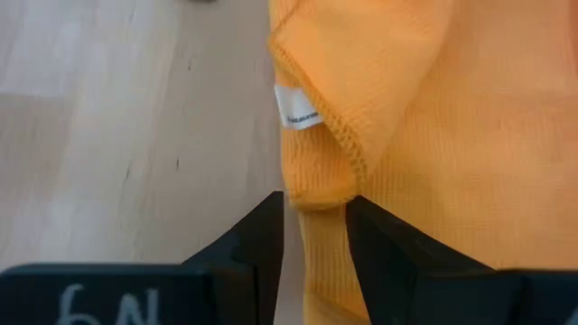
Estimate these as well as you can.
Input: Given the point at (292,145) and the point at (36,250), return the one farther from the camera.
Output: the point at (36,250)
Input: Given 300 mm, is the white label at (298,115) nearer the camera than that?
Output: yes
Input: Depth reading at the orange towel at (315,195)? No need to be exact.
Output: 104 mm
Input: Estimate the distance between the camera and the point at (175,52). No need to be exact.
Output: 143 mm
Input: How much larger is the depth of the point at (449,88) than that of the point at (358,234)? No need to be exact.
Output: 29 mm
Input: Could you estimate how far the point at (534,92) is from the camera? No need to be exact.
Output: 121 mm
Input: Between the orange towel at (315,195) and the white label at (298,115), what's the distance? No need to be exact.
Output: 29 mm
